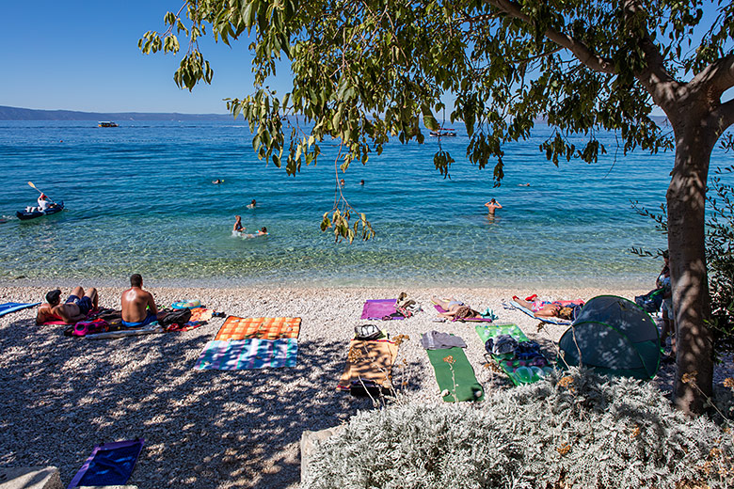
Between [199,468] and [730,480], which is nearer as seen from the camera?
[730,480]

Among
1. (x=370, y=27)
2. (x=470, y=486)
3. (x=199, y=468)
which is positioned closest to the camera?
(x=470, y=486)

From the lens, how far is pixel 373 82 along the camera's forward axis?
397 cm

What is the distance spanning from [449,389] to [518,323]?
365cm

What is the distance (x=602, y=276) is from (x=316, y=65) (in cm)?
1446

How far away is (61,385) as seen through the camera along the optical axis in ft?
24.4

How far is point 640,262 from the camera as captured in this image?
54.8ft

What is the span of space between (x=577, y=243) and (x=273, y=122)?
63.6ft

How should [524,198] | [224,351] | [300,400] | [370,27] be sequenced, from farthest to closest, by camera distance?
[524,198]
[224,351]
[300,400]
[370,27]

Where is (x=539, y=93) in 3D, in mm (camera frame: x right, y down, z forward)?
(2657, -2324, 6773)

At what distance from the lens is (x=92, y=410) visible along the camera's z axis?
22.0ft

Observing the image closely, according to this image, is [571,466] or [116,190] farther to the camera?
[116,190]

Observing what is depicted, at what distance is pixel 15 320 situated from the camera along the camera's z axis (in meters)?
10.2

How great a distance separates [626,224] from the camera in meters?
24.2

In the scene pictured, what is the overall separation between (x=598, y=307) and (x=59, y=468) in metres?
8.49

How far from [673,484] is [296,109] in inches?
190

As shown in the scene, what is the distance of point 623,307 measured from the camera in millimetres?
7445

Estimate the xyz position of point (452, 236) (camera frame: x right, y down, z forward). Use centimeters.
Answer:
(405, -38, 2094)

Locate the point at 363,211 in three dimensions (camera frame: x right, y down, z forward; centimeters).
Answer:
(-22, -219, 2886)

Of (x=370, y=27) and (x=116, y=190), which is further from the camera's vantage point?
(x=116, y=190)

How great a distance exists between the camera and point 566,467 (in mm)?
4145

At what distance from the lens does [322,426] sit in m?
6.41

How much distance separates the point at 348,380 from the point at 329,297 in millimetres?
4706
